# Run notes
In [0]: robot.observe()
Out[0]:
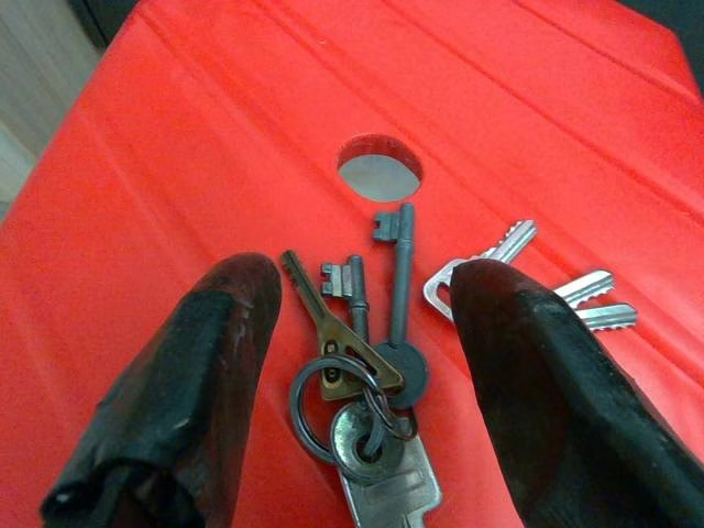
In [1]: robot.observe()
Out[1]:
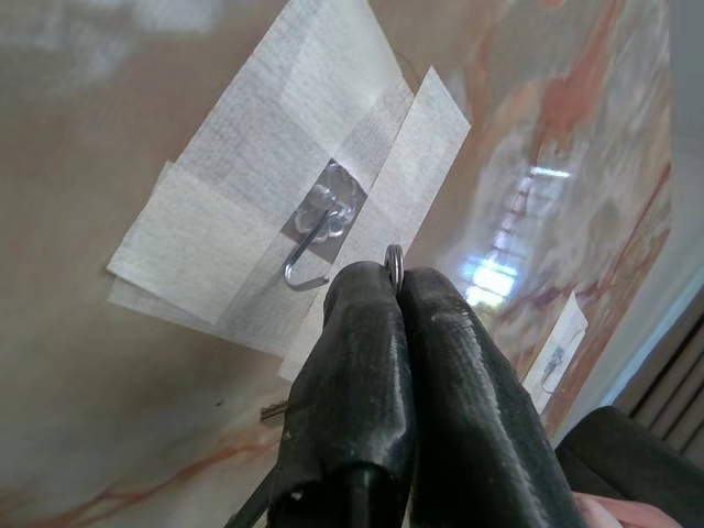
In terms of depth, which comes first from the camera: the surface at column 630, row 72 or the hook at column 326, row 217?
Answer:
The hook at column 326, row 217
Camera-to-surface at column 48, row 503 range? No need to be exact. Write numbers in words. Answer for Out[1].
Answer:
Four inches
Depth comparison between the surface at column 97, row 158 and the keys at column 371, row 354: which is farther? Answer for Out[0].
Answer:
The surface at column 97, row 158
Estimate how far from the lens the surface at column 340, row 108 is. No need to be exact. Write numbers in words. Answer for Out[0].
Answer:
Seven inches
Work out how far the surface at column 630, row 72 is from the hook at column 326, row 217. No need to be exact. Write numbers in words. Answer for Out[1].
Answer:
Nine inches
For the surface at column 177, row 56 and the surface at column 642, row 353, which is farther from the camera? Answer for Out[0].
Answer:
The surface at column 177, row 56
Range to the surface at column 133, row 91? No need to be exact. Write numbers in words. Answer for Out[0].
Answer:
Seven inches
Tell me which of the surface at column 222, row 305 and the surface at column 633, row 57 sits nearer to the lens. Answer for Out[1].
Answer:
The surface at column 222, row 305
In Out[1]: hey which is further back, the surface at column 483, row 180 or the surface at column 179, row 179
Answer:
The surface at column 483, row 180
